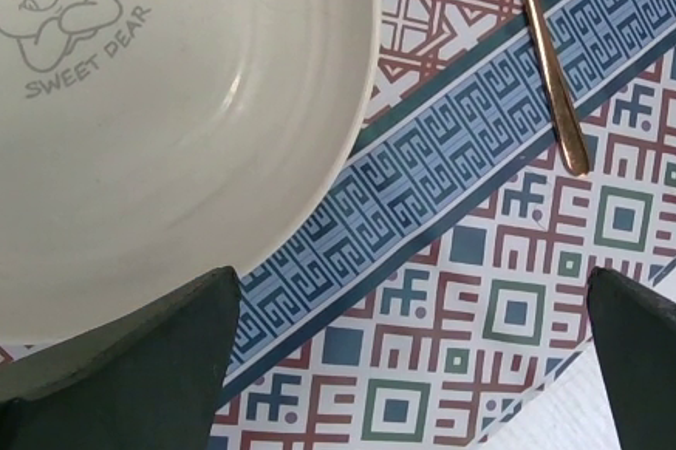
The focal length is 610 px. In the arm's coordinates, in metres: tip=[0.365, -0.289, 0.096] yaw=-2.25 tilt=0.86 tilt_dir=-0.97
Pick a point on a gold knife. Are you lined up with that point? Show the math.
Gold knife: at (566, 129)
Spot straight below the gripper: (345, 242)
Gap right in the picture ≈ 0.092 m
Gap up in the picture ≈ 0.044 m
Picture right, in the arm's axes = (cos(yaw), sin(yaw)) = (cos(-2.25), sin(-2.25)) = (-0.628, -0.778)
Picture up, in the arm's axes = (-sin(yaw), cos(yaw)) = (0.778, -0.628)
Move = gap right × picture right + gap up × picture up = 0.092 × (-0.628, -0.778) + 0.044 × (0.778, -0.628) = (-0.024, -0.099) m
New position = tip + move = (0.365, -0.289) + (-0.024, -0.099) = (0.341, -0.388) m
Distance to move = √((-0.024)² + (-0.099)²) = 0.102 m
Lined up (within 0.02 m)? 0.102 ≥ 0.02, so no
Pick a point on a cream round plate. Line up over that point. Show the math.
Cream round plate: at (152, 16)
Spot straight below the gripper: (345, 242)
Gap right in the picture ≈ -0.064 m
Gap up in the picture ≈ 0.077 m
Picture right, in the arm's axes = (cos(yaw), sin(yaw)) = (cos(-2.25), sin(-2.25)) = (-0.628, -0.778)
Picture up, in the arm's axes = (-sin(yaw), cos(yaw)) = (0.778, -0.628)
Move = gap right × picture right + gap up × picture up = -0.064 × (-0.628, -0.778) + 0.077 × (0.778, -0.628) = (0.100, 0.001) m
New position = tip + move = (0.365, -0.289) + (0.100, 0.001) = (0.465, -0.288) m
Distance to move = √(0.100² + 0.001²) = 0.100 m
Already lined up (within 0.02 m)? 0.100 ≥ 0.02, so no
